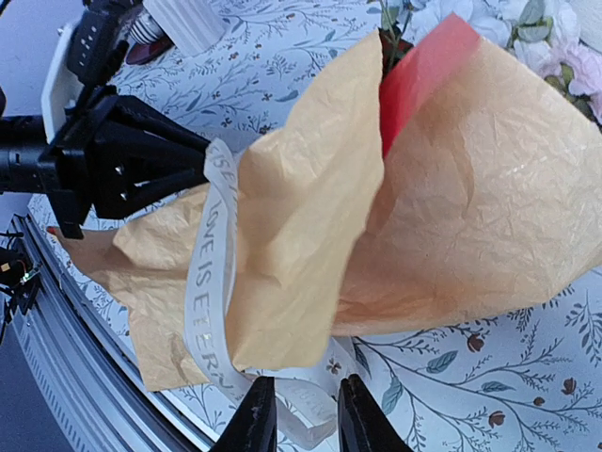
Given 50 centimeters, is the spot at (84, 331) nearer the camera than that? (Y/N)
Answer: Y
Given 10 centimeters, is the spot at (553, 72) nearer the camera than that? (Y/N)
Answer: N
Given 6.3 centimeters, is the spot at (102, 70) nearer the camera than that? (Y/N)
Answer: N
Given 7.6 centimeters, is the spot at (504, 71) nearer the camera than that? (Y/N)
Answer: N
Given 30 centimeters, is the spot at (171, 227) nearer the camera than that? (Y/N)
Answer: Y
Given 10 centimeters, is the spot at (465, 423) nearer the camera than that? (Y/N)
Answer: N
